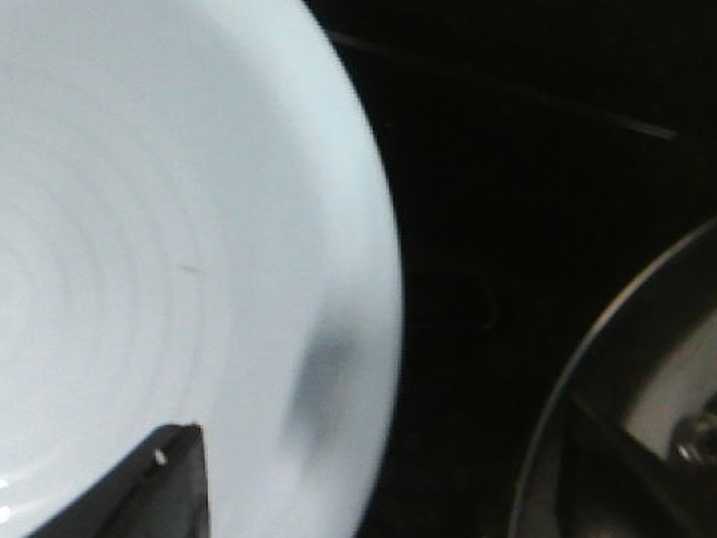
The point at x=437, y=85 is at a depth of 0.155 meters.
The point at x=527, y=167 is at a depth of 0.153 meters.
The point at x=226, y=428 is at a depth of 0.143 meters.
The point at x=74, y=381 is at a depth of 0.153 meters.
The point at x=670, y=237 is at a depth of 0.147 meters.
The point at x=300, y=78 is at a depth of 0.137 meters.
